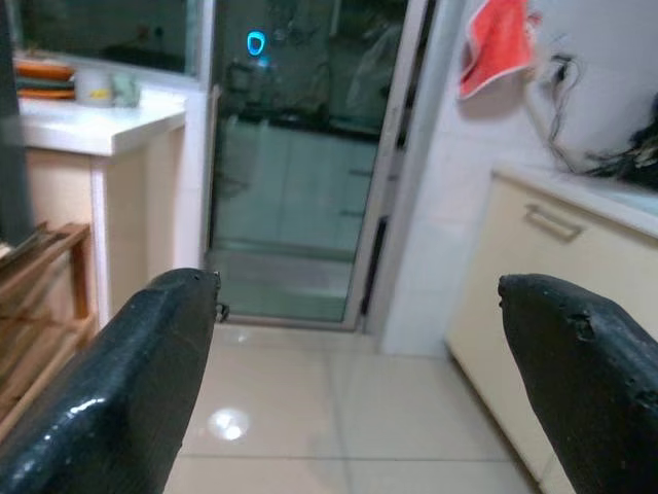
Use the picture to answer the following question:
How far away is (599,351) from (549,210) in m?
1.060

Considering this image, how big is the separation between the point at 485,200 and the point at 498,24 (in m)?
0.476

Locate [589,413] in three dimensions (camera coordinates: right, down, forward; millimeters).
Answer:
(44, 29, 69)

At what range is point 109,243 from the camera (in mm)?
741

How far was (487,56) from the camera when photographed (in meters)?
1.044

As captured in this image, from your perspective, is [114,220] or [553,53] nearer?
[114,220]

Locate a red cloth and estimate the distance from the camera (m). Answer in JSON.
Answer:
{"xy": [494, 45], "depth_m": 1.033}

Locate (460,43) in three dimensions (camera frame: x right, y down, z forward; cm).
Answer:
(35.1, -53.3, 110.1)

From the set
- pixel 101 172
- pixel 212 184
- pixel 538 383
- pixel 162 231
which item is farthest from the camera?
pixel 212 184

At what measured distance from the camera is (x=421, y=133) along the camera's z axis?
4.131 ft

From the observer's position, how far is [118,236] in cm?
77.7

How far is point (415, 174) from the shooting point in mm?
1271

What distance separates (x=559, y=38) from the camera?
108.6 cm

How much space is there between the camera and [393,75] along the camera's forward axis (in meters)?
1.239

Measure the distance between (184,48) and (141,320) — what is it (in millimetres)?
1230

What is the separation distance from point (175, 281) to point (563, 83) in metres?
1.309

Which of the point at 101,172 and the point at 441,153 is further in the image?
the point at 441,153

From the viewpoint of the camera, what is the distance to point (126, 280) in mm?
848
